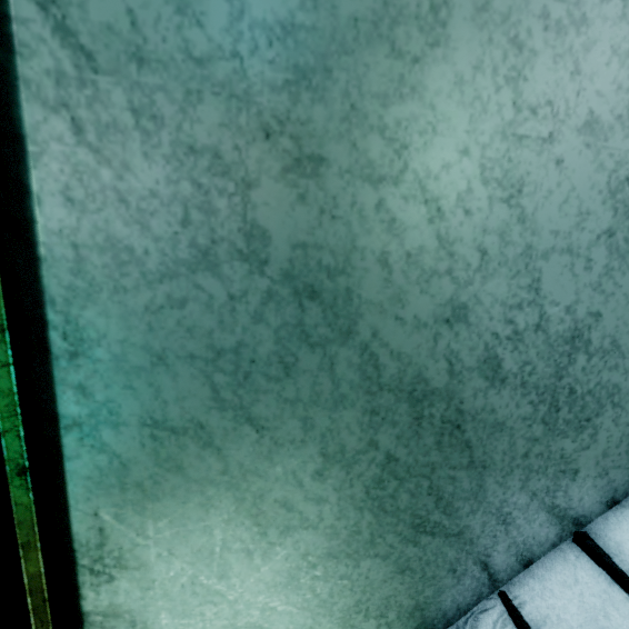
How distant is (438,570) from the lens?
731 mm

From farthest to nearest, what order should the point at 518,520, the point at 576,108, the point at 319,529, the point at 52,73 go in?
the point at 518,520
the point at 319,529
the point at 576,108
the point at 52,73

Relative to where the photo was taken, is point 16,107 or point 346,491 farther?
point 346,491

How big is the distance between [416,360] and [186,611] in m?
0.66

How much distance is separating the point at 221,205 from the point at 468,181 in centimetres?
38

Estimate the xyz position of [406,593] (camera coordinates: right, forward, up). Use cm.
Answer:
(20, 74, -60)

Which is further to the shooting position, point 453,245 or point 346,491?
point 346,491

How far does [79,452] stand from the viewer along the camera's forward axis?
0.59 m

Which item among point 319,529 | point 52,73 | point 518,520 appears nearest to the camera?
point 52,73

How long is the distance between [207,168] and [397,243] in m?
0.30

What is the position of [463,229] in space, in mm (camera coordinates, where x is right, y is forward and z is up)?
(243, 574, 136)

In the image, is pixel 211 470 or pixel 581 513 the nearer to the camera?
pixel 211 470

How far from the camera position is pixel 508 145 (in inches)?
21.8

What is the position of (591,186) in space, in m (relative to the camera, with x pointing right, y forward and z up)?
(0.46, 0.58, 0.21)

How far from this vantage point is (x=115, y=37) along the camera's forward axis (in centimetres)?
47

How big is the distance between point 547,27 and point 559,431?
69 centimetres

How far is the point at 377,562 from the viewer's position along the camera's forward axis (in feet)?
2.32

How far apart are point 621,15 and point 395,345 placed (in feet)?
1.94

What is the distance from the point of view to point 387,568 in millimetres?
714

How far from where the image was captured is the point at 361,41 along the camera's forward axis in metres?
0.50

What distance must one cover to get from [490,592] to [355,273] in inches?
31.1

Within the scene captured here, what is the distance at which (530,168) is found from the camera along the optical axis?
0.56 meters

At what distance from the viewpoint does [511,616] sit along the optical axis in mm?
709
